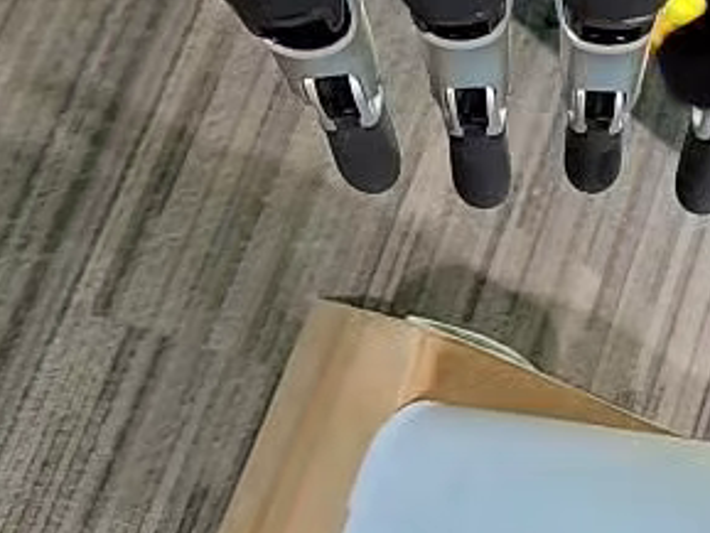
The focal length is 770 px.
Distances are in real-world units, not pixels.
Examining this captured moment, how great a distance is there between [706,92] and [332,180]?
0.568m

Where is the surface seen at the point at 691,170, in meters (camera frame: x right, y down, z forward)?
(0.075, -0.022, 0.166)

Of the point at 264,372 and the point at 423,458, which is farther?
the point at 264,372

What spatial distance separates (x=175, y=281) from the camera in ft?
1.885

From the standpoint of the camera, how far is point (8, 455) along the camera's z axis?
0.535 metres

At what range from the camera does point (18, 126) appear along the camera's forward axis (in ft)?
1.789

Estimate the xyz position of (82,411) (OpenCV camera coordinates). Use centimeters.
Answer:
(-17.4, 9.8, 55.0)

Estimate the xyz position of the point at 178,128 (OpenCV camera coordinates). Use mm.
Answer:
(-115, -91, 580)

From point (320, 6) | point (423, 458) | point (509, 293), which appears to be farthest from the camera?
point (509, 293)

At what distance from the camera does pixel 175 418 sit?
571 mm

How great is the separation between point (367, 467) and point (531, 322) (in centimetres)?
33.0

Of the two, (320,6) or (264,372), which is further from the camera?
(264,372)

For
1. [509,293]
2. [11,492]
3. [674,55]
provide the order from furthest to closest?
[509,293] → [11,492] → [674,55]

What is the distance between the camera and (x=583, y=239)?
74.4 centimetres

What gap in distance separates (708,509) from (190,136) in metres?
0.456

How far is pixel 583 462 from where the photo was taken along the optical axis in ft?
0.935

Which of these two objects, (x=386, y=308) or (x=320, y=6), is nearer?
(x=320, y=6)

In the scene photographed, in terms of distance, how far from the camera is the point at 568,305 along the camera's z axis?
0.735 metres

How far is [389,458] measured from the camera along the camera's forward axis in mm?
417

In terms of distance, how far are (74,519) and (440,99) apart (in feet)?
1.539

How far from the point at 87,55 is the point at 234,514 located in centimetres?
31.8

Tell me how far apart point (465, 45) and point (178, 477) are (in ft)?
1.578

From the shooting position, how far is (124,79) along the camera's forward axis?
0.569m
